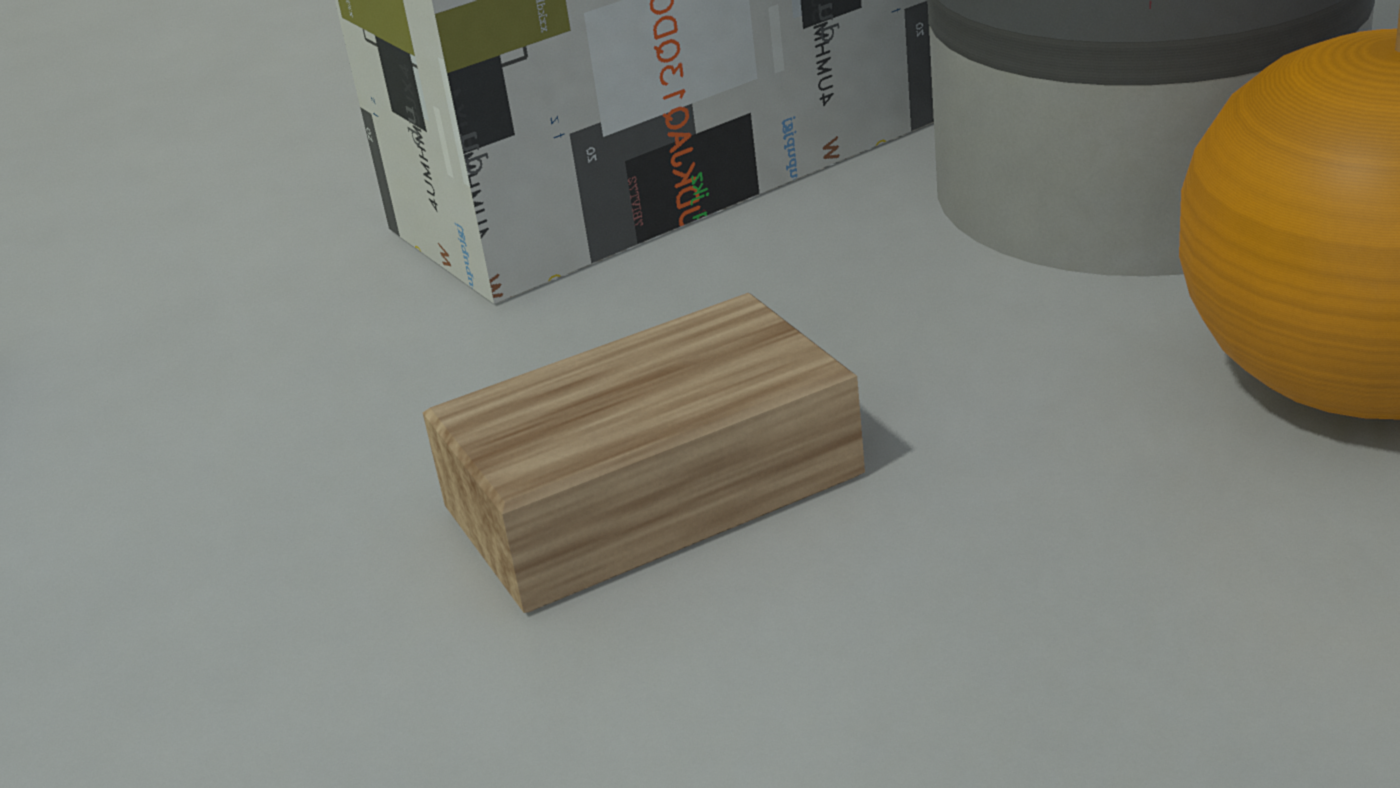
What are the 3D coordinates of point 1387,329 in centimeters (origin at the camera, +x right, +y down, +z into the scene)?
(10.3, -1.0, 25.7)

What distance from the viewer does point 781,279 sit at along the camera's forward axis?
35.3 cm

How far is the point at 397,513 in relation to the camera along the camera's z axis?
0.298 m

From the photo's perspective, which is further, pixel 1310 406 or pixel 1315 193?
pixel 1310 406

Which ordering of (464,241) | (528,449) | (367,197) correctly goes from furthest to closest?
1. (367,197)
2. (464,241)
3. (528,449)

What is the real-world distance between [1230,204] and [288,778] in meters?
0.166

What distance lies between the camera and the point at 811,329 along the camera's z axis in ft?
1.098

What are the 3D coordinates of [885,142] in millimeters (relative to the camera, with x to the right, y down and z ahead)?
(44, -59, 404)

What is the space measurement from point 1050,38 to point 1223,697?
5.35 inches

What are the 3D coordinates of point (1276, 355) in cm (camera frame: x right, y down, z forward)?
(9.1, -0.6, 27.1)

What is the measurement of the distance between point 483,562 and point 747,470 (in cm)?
4.6

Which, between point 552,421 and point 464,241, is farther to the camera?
point 464,241

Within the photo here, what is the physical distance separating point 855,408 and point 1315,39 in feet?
0.382

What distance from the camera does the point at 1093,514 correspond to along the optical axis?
0.275 meters

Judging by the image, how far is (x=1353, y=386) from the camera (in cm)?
26.7

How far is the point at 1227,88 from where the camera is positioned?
0.316 meters

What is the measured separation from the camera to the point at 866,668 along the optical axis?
0.250 metres

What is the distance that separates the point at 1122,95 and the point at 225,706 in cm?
19.1

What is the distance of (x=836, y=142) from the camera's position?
394 mm

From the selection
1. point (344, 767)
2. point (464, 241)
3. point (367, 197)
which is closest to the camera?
point (344, 767)

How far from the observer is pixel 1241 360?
28.2cm
